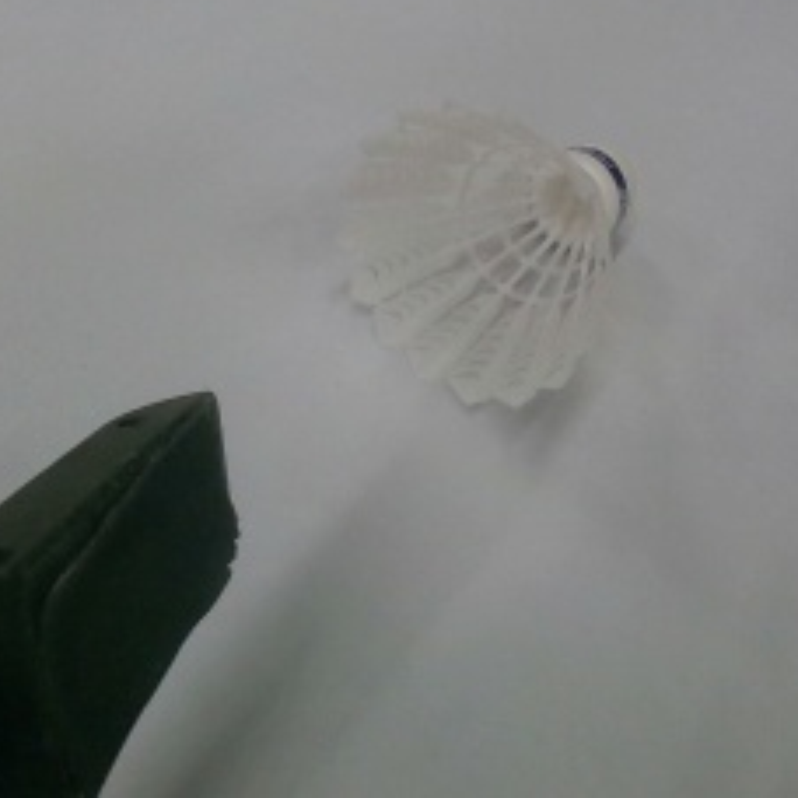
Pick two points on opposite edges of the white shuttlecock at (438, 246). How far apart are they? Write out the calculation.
Actual size: about 6.8 cm
Edges: (350, 219), (601, 297)
Size in pixels = sqrt((601 - 350)^2 + (297 - 219)^2) = 263 px
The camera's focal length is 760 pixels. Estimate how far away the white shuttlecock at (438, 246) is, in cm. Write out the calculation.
Distance from the camera = focal length * actual size / size in pixels = 760 * 6.8 / 263 = 19.7 cm
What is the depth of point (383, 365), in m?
0.175
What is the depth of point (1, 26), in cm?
19.7
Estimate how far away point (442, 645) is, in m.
0.145
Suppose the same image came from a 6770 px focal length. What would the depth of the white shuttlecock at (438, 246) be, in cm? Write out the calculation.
Distance from the camera = focal length * actual size / size in pixels = 6770 * 6.8 / 263 = 175.0 cm
